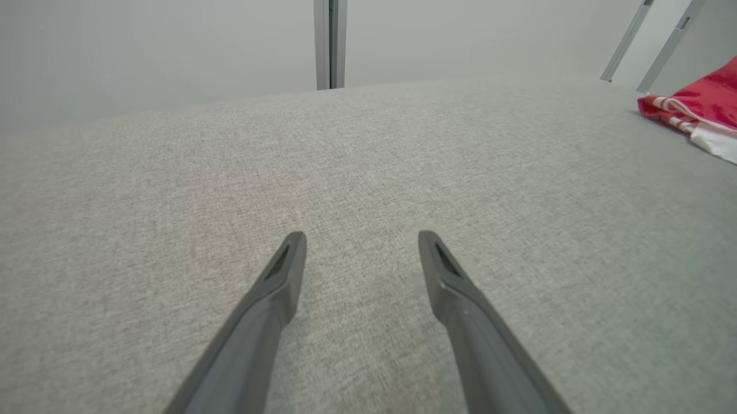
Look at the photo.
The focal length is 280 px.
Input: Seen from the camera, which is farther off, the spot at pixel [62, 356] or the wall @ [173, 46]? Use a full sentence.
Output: Out of the spot at pixel [62, 356] and the wall @ [173, 46], the one further from the camera is the wall @ [173, 46].
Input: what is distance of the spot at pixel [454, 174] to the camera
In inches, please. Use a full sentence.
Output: From where the picture was taken, the spot at pixel [454, 174] is about 6.9 in away.
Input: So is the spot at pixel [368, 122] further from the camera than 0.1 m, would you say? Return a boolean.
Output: true
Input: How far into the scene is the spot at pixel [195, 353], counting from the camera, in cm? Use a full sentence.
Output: From the lens, the spot at pixel [195, 353] is about 9.0 cm away.
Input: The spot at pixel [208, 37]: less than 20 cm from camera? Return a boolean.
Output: false
